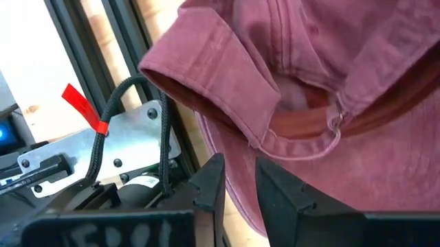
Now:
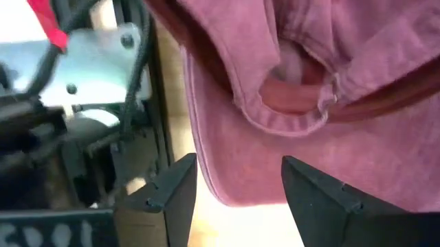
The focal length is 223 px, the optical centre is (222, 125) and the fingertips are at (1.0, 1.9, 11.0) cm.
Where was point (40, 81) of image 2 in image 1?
[95, 165]
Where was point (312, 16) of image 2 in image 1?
[297, 54]
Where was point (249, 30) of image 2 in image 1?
[243, 84]
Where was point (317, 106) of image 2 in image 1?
[328, 126]
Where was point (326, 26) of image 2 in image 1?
[313, 57]
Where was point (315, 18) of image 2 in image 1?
[300, 55]
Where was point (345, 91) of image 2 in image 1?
[347, 108]
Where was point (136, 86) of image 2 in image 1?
[167, 147]
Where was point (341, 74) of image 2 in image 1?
[341, 92]
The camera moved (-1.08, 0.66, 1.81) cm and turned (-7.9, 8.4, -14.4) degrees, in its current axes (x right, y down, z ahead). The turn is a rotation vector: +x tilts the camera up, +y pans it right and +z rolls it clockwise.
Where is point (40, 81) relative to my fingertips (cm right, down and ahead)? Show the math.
Match in image 1: (95, 165)
Lens distortion: small, but there's too little parallax to triangulate reliably
Depth ≈ 12.9 cm
Right of the camera ≈ -10.7 cm
Down from the camera ≈ -2.6 cm
From the fingertips = (right, down, depth) - fingertips = (-10.7, -2.6, 12.9) - (1.0, 1.9, 11.0) = (-11.7, -4.5, 1.9) cm
Between the fingers? no
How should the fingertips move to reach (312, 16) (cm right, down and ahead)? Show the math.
Match in image 1: (297, 54)
Lens distortion: small
Corrected for the turn = (297, 54) rotated by (7.9, -8.4, 14.4) degrees = (284, 40)
Disparity in x = 284 - 312 = -28 px
Pixels from centre = 284 - 222 = 62 px
Depth = (focal length × move right - pixels from centre × move ahead) / disparity = (223 × (-1.08) - 62 × 1.81) / (-28) = (-240.84 - 112.22) / (-28) = -353.06 / (-28) = 12.6 cm
Right of the camera = (x - centre x) × depth / focal length = (312 - 222) × 12.6 / 223 = 5.1 cm
Down from the camera = (y - centre y) × depth / focal length = (16 - 125) × 12.6 / 223 = -6.2 cm
From the fingertips = (right, down, depth) - fingertips = (5.1, -6.2, 12.6) - (1.0, 1.9, 11.0) = (4.1, -8.1, 1.6) cm
Between the fingers? no
